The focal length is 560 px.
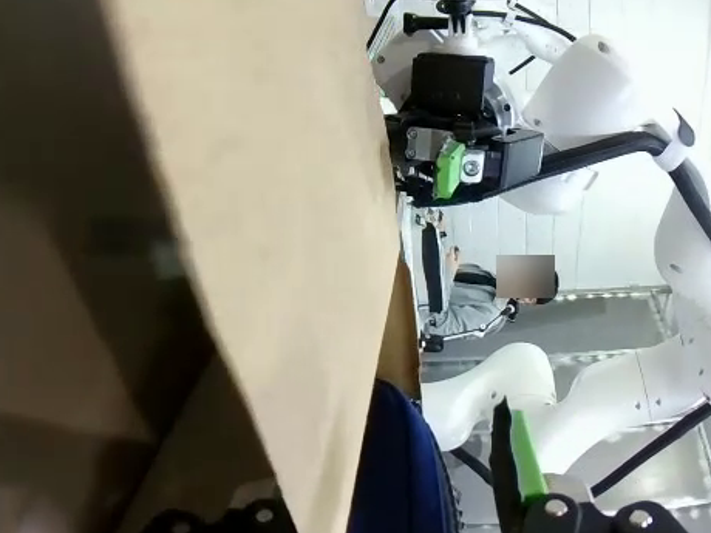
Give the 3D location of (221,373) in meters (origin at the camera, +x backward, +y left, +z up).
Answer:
(-0.253, 0.063, -0.050)

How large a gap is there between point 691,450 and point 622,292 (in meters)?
1.318

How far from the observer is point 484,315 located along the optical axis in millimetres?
2370

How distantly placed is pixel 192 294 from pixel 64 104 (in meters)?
0.114

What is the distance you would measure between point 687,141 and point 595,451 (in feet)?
9.599

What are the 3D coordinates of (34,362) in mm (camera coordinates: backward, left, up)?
(-150, 98, -29)

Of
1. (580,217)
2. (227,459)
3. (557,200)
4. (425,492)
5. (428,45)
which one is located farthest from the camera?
(580,217)

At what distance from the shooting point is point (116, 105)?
19.6cm

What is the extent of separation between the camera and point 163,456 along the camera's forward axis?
0.213 meters

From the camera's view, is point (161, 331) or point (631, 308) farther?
point (631, 308)

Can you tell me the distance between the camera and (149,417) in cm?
21.1

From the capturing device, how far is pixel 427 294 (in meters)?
1.968

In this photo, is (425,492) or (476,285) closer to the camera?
(425,492)

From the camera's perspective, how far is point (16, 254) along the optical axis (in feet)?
0.475

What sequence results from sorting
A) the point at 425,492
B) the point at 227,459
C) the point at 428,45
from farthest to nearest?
the point at 428,45, the point at 425,492, the point at 227,459

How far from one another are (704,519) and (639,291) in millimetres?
1772

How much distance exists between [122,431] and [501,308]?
2232mm

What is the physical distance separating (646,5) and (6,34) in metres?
3.246

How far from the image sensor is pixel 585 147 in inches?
18.17

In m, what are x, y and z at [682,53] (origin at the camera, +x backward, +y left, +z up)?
(-2.665, -1.861, 1.232)

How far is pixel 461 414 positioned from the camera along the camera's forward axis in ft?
2.595

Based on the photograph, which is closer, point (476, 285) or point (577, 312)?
point (476, 285)

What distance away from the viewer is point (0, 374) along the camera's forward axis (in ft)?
0.443
